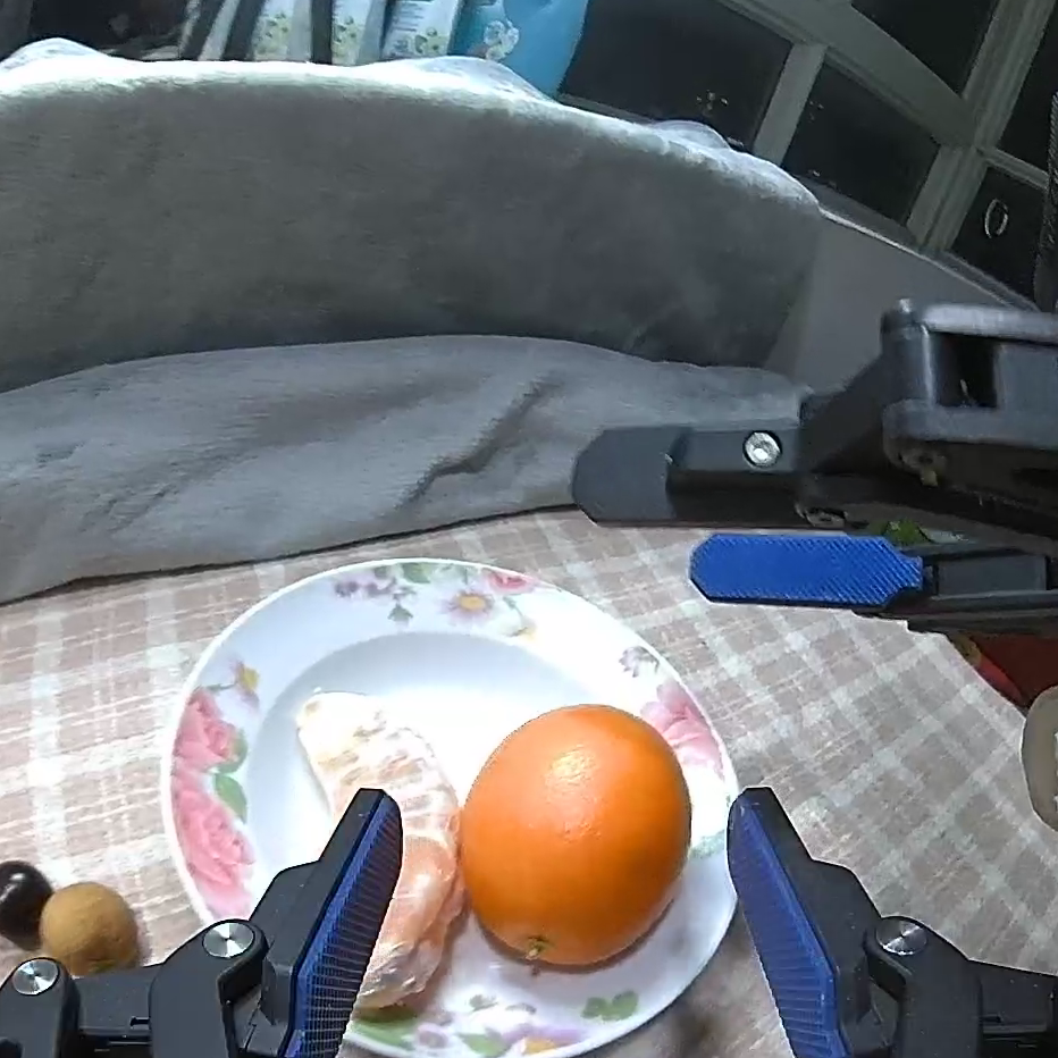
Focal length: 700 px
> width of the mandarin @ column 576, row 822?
I'd say 5.9 centimetres.
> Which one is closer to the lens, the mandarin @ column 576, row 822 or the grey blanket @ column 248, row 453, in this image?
It's the mandarin.
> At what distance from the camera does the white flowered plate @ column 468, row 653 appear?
Close to 26.0 centimetres.
